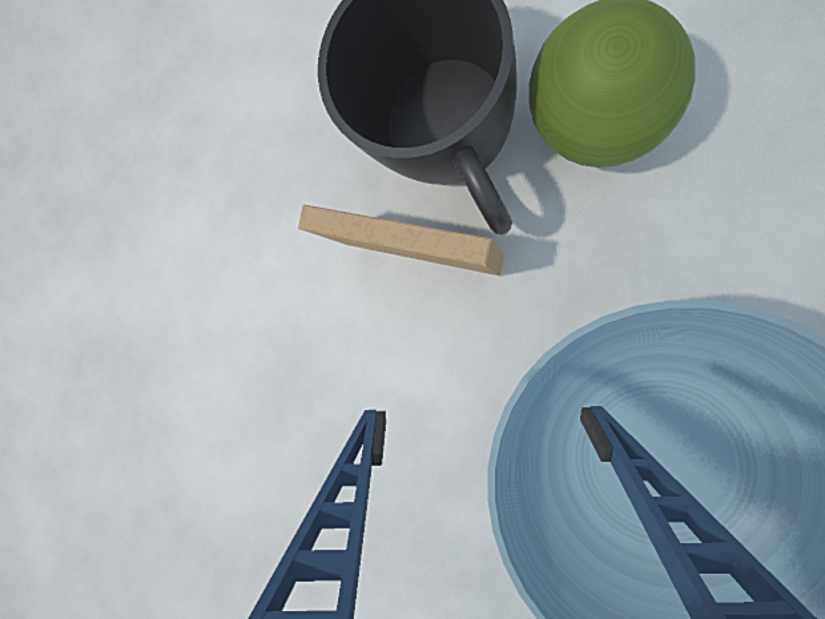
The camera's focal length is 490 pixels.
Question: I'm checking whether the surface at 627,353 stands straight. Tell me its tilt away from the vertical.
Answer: 41 deg

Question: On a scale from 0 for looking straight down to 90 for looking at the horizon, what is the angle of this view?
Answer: 16 deg

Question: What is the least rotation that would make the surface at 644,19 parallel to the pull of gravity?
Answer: 63 deg

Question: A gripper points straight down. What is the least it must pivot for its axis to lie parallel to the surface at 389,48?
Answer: 6 deg

